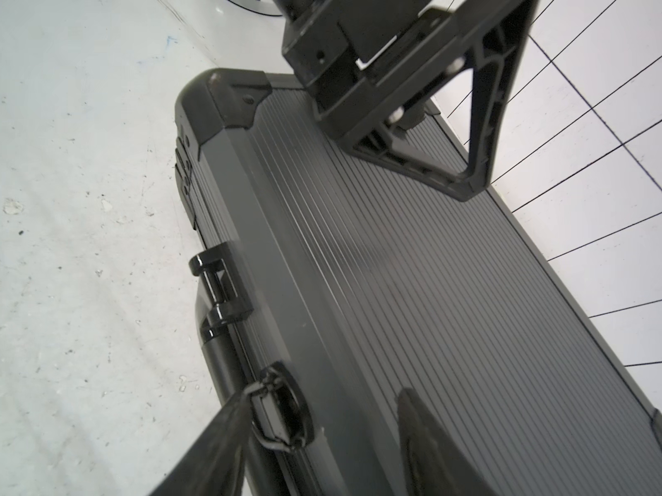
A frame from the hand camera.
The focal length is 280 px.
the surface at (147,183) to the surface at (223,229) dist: 4.5 inches
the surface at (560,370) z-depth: 6.5 inches
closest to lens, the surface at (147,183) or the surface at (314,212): the surface at (314,212)
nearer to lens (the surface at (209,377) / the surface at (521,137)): the surface at (209,377)
